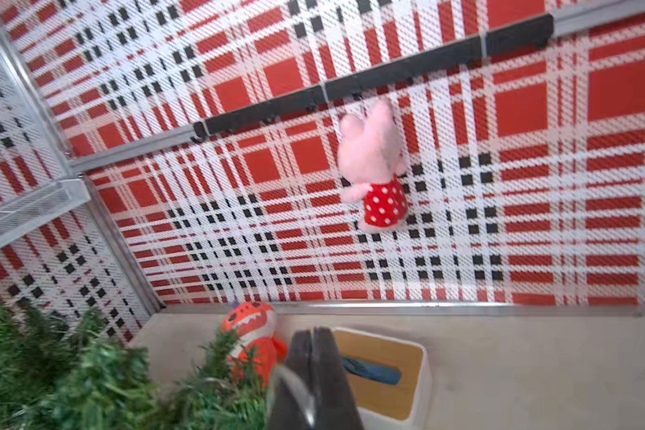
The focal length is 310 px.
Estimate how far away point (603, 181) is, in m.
0.487
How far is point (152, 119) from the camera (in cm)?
69.8
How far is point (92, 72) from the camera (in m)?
0.693
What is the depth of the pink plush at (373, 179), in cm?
47.4
